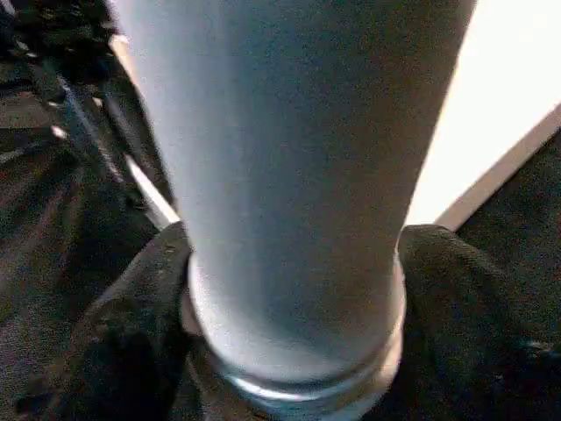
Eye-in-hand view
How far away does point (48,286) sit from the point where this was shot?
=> Depth: 22.1 cm.
